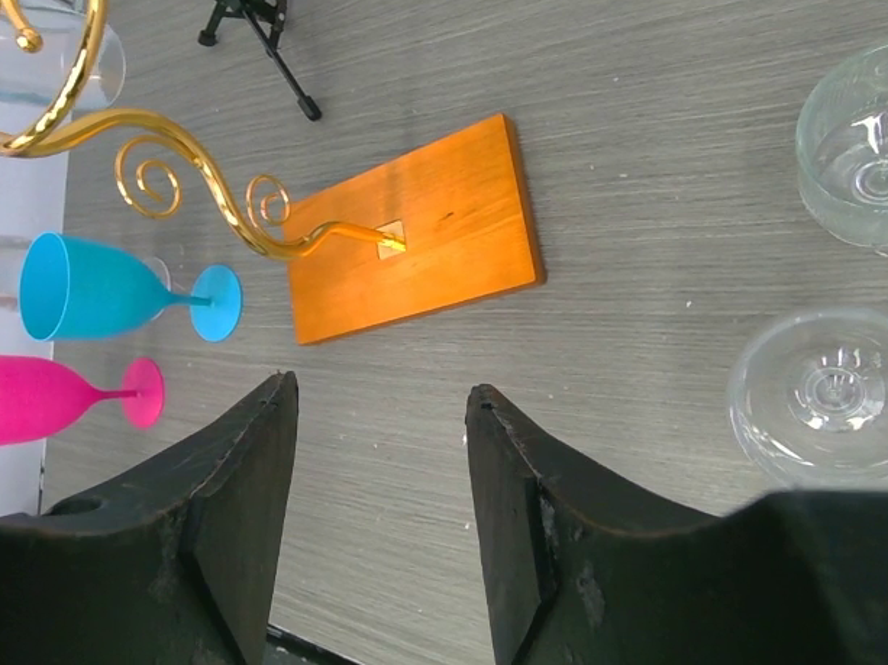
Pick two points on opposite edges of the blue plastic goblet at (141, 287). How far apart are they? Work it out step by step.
Actual size: about 18.1 cm
Edge pixels: (21, 286), (241, 288)
Apparent size = sqrt((241 - 21)^2 + (288 - 286)^2) = 220 px
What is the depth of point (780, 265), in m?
0.345
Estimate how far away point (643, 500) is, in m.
0.077
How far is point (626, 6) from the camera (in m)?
0.400
